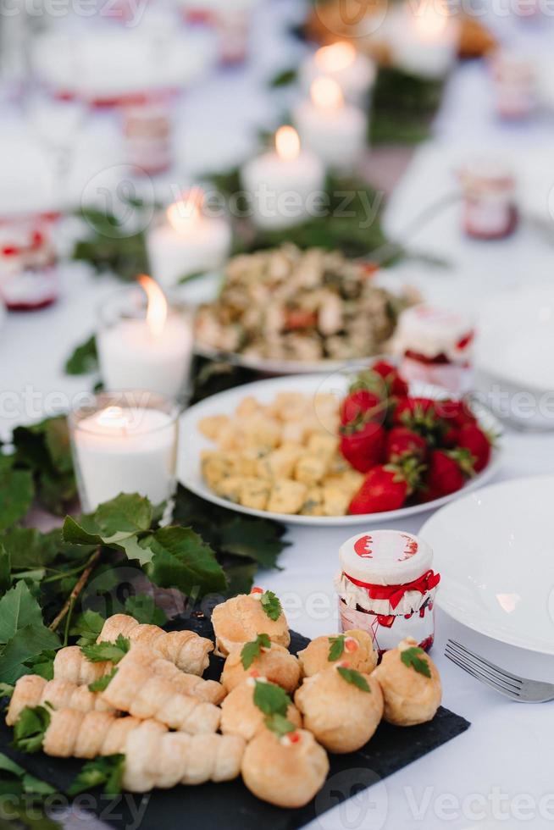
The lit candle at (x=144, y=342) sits 55.5in from the camera.
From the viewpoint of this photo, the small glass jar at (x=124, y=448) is 46.3in away.
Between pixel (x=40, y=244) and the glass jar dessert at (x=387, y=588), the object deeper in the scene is pixel (x=40, y=244).
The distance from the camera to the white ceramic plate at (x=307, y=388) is 53.8in.
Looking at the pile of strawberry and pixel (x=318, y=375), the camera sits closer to the pile of strawberry.
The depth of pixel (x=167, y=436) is 46.5in.
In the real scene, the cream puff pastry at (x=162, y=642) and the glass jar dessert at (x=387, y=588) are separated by 5.9in, point to point.
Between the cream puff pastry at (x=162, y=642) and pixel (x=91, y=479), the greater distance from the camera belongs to pixel (x=91, y=479).
